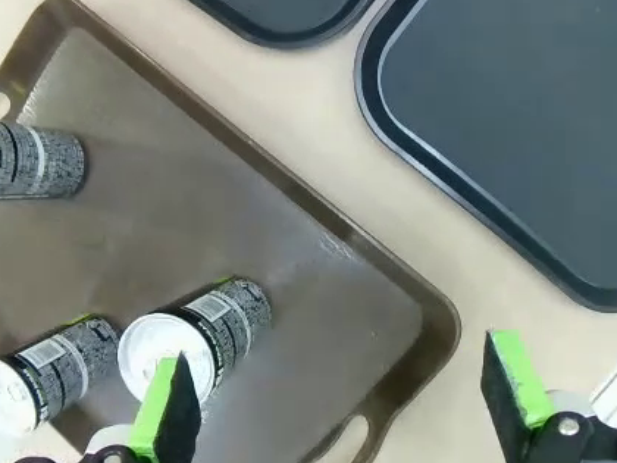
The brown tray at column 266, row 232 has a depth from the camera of 35.4cm.
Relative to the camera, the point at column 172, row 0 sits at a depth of 34.9cm.
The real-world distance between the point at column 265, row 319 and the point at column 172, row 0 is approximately 23.4cm.
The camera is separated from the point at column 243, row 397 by 37.3cm.
